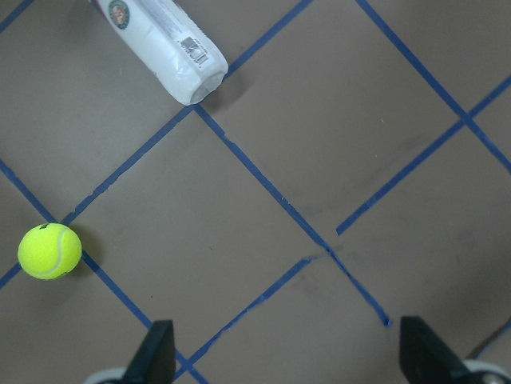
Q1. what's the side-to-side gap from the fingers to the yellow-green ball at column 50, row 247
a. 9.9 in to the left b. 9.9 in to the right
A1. a

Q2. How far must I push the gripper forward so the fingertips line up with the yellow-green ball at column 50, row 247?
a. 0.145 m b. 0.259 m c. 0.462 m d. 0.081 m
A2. b

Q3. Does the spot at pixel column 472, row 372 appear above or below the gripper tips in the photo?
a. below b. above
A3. a

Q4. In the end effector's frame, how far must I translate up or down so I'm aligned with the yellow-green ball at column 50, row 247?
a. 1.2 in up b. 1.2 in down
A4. b

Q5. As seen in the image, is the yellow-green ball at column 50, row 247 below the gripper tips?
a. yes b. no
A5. b

